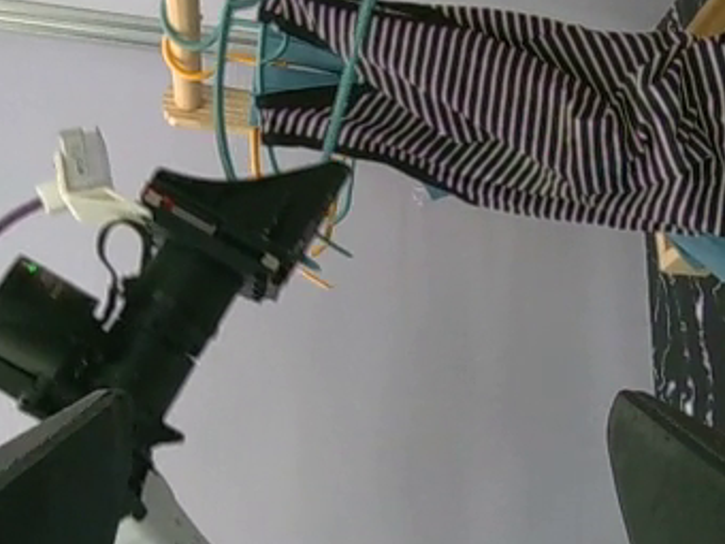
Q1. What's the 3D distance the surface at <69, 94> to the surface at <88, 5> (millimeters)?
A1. Looks like 121 mm.

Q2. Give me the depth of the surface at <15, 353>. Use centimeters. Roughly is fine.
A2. I'd estimate 46 cm.

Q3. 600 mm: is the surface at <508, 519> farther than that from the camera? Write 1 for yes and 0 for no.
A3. 1

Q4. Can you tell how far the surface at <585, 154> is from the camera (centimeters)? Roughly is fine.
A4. Maybe 63 cm.

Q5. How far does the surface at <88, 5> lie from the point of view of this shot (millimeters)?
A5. I'd estimate 1102 mm.

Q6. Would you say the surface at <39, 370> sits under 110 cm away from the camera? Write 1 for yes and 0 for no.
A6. 1

